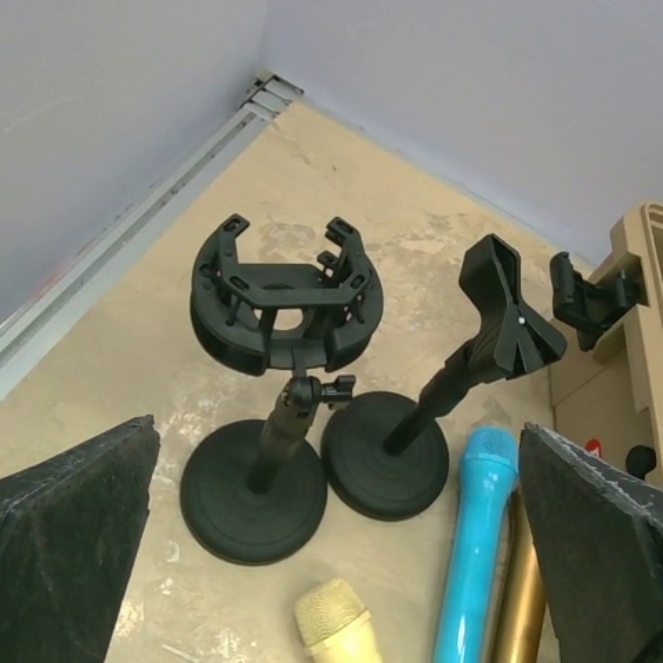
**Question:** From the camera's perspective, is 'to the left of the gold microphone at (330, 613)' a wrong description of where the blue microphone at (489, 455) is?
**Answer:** yes

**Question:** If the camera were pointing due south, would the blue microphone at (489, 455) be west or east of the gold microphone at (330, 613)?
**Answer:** west

